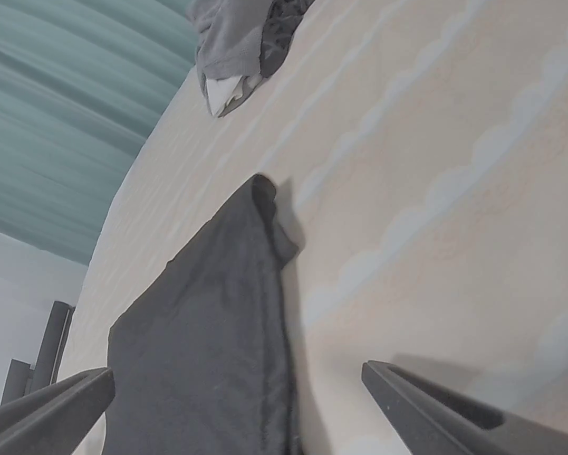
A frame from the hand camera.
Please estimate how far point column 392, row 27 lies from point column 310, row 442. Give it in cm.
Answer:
27.6
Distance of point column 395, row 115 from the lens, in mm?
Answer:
156
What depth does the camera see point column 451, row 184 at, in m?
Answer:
0.117
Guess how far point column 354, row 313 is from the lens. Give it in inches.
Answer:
5.0
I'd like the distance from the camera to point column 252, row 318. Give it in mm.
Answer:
160
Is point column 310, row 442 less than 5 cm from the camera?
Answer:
nope
